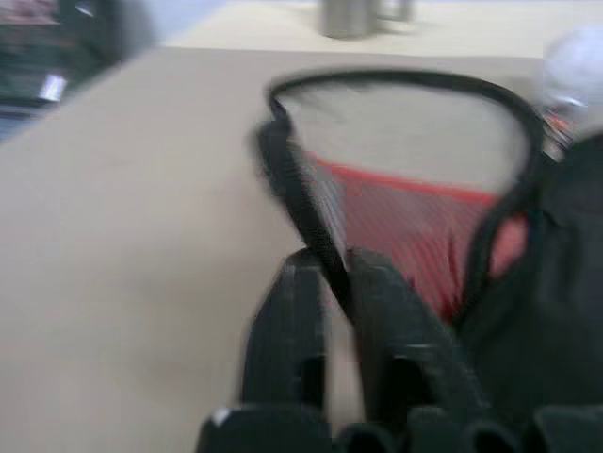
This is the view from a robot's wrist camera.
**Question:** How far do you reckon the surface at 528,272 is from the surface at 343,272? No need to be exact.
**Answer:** 5 in

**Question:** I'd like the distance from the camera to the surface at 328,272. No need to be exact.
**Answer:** 4 in

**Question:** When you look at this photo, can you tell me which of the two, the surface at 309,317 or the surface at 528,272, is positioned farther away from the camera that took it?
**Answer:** The surface at 528,272

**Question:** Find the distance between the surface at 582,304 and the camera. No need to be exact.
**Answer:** 6 in

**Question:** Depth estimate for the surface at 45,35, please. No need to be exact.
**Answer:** 31 in

